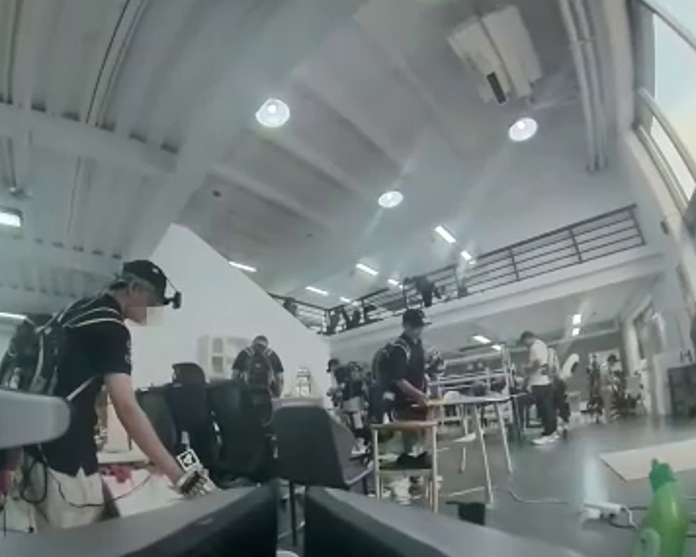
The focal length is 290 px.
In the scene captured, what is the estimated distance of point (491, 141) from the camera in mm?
5806

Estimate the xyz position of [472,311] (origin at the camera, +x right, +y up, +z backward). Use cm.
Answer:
(242.1, -58.4, -565.8)

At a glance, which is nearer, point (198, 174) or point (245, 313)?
point (198, 174)

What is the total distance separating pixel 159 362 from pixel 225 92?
285.6 cm

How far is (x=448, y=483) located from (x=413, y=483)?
0.422 meters

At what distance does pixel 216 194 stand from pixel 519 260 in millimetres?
6543

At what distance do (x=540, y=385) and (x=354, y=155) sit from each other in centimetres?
539.6

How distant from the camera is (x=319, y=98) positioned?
4990 mm

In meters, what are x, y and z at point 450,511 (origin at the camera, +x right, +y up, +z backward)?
(0.770, -1.530, -1.613)

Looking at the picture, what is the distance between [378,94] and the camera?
5.034 m

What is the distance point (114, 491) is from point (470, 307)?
233.86 inches

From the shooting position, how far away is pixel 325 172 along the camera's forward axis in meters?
6.626

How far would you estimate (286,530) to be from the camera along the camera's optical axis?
4.481ft

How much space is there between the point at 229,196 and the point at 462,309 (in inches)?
222.75

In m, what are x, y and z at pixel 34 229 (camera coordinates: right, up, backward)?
(-3.124, 0.692, -2.063)

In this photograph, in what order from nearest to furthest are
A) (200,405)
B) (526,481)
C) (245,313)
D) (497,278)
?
(200,405) → (526,481) → (245,313) → (497,278)

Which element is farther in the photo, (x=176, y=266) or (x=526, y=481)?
(x=176, y=266)

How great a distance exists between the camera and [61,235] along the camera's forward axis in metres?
2.276

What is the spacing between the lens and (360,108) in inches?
207.76

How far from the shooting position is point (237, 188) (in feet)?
21.319

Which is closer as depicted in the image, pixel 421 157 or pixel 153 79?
pixel 153 79

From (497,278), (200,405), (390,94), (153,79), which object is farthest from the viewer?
(497,278)

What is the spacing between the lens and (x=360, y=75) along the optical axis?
465.8cm
